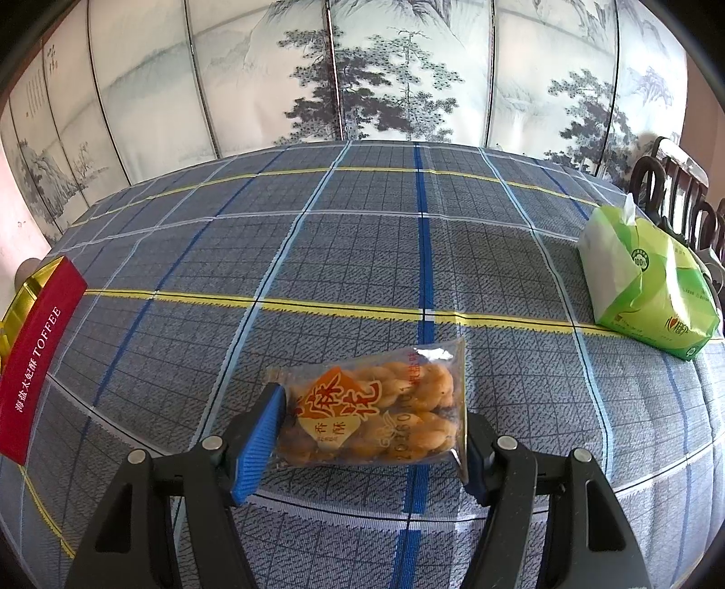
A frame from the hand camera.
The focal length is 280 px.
- How far from point (425,439) is point (340,215)?
(A) 1.4 inches
(B) 7.8 inches
(C) 4.4 inches
(D) 2.5 inches
- B
- In terms of distance from the camera, does point (388,475) exceed point (413,135)?
(A) Yes
(B) No
- B
- dist point (158,134) to point (414,209)?
(A) 17.0 inches
(B) 73.4 inches
(C) 27.7 inches
(D) 45.1 inches
- D
